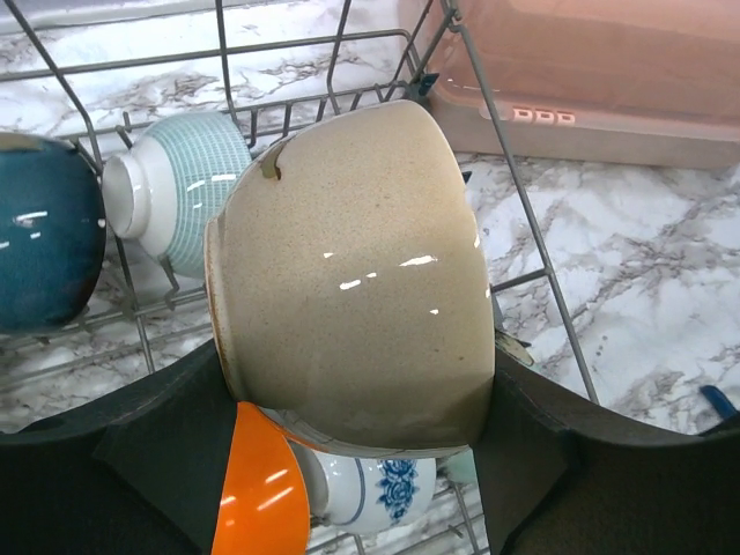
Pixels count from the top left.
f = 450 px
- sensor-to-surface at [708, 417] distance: 47.9 cm.
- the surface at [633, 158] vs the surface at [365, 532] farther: The surface at [633, 158].
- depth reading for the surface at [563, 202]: 49.0 cm.
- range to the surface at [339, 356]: 10.2 cm.
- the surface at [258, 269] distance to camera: 10.3 cm.
